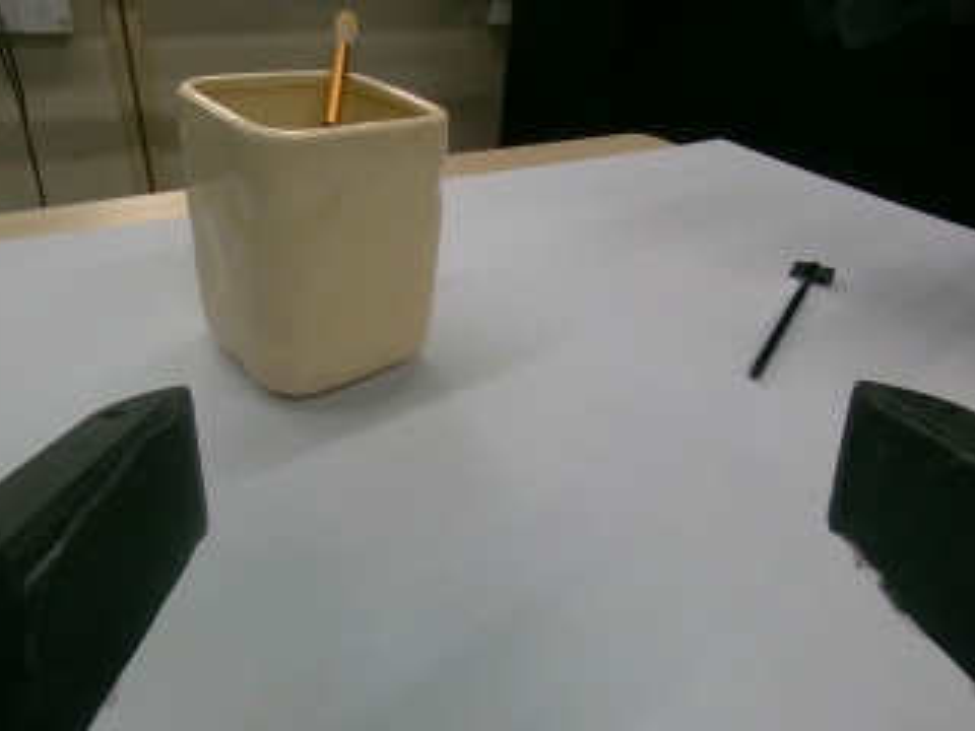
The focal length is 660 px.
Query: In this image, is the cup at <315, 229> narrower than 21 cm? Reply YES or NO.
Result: YES
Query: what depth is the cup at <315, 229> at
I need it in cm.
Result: 22.8 cm
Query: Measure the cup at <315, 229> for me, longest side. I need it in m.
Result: 0.138 m
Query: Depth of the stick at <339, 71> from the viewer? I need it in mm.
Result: 278 mm
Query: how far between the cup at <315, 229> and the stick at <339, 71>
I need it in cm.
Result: 9.3 cm
